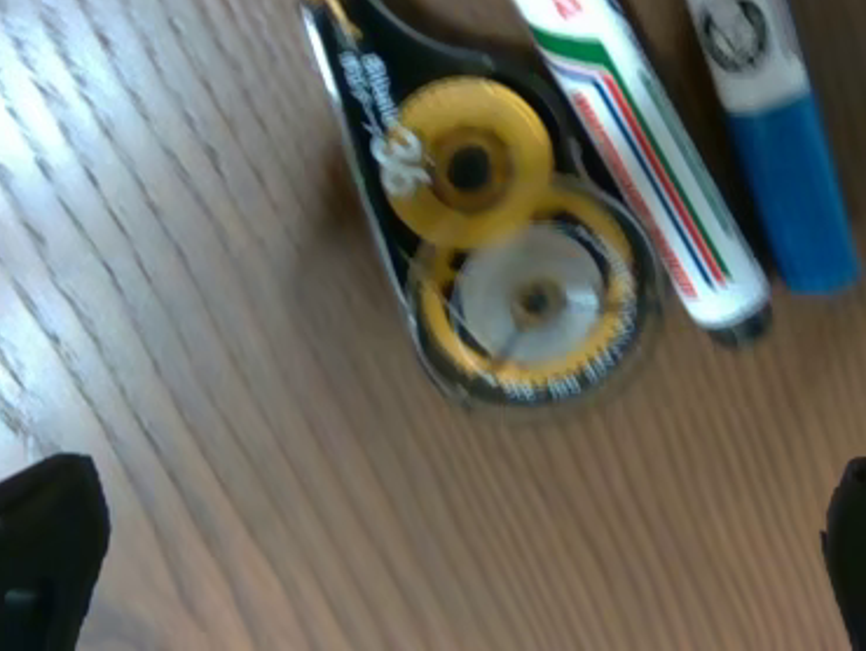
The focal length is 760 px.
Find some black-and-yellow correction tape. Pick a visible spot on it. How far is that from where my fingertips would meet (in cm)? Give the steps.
Where the fingertips would meet: pixel (452, 500), depth ≈ 9.5 cm
Black-and-yellow correction tape: pixel (518, 256), depth ≈ 13.5 cm
Ahead = object depth − fingertip depth = 13.5 − 9.5 = 4.0 cm
Right of the fingertips ≈ 1.1 cm
Down from the fingertips ≈ -2.9 cm
Distance = √(ahead² + right² + down²) = √(4.0² + 1.1² + (-2.9)²) = 5.1 cm
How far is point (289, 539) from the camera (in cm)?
16.0
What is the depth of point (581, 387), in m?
0.152
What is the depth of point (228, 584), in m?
0.161
